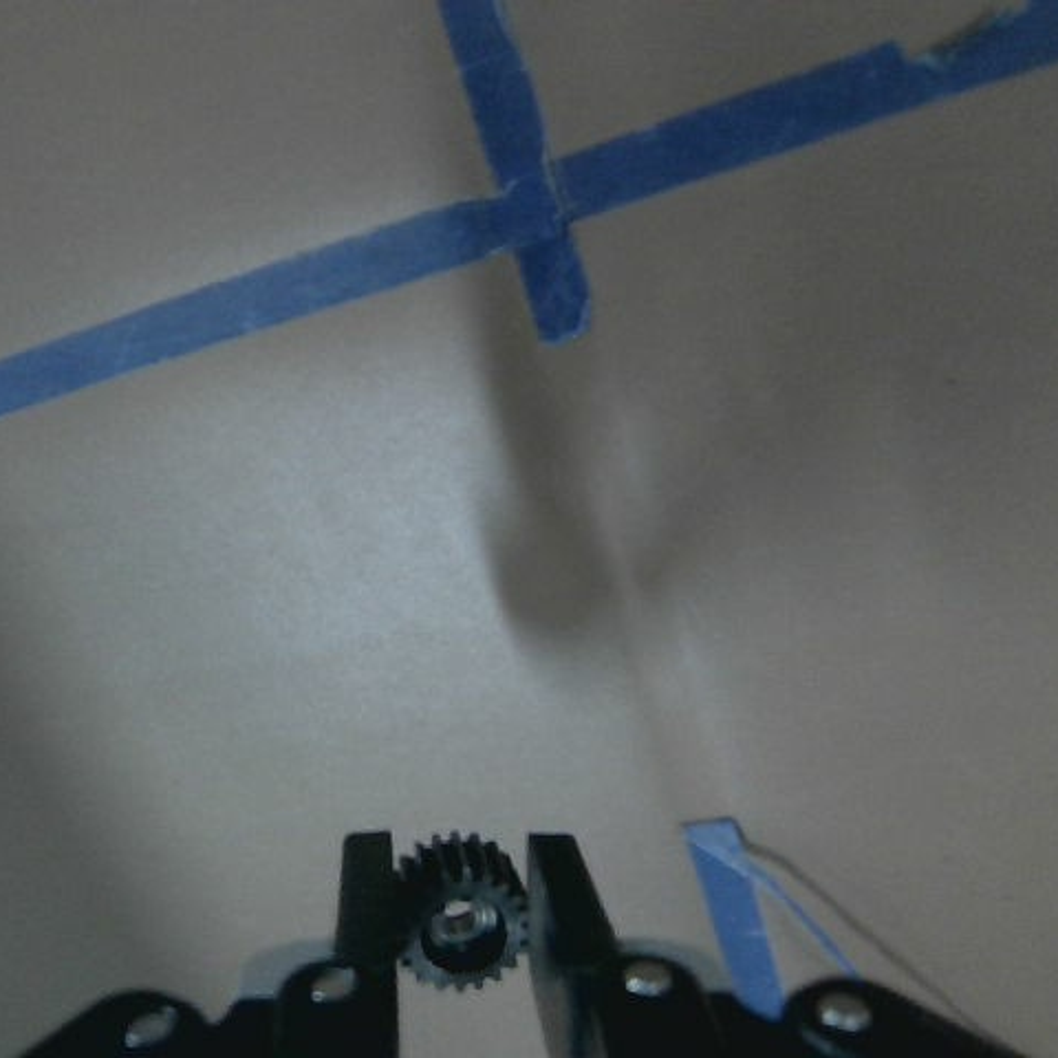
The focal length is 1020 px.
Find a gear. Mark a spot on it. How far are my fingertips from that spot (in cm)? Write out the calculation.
Where the fingertips would meet: pixel (461, 905), depth ≈ 16.0 cm
Gear: pixel (463, 893), depth ≈ 14.7 cm
Ahead = object depth − fingertip depth = 14.7 − 16.0 = -1.3 cm
Right of the fingertips ≈ 0.0 cm
Down from the fingertips ≈ -0.6 cm
Distance = √(ahead² + right² + down²) = √((-1.3)² + 0.0² + (-0.6)²) = 1.4 cm
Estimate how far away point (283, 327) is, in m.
0.177
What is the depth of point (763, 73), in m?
0.146
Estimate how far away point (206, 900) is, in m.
0.239
